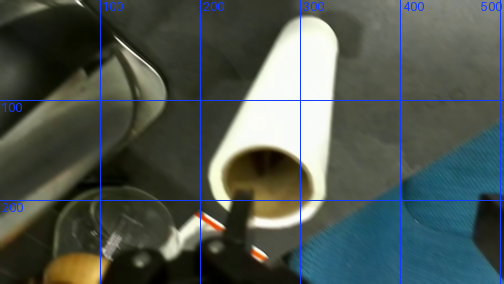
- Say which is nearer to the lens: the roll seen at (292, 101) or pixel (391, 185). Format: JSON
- {"result": "roll seen at (292, 101)"}
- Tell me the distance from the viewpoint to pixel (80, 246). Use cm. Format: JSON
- {"result_cm": 48.0}
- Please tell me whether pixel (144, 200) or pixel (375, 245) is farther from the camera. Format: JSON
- {"result": "pixel (375, 245)"}
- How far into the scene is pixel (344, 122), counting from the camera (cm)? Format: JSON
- {"result_cm": 38.2}
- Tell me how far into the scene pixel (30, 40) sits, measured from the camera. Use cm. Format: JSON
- {"result_cm": 21.9}
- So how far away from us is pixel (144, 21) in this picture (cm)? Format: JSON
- {"result_cm": 37.4}
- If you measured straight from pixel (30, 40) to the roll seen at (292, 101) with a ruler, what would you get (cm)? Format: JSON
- {"result_cm": 13.6}
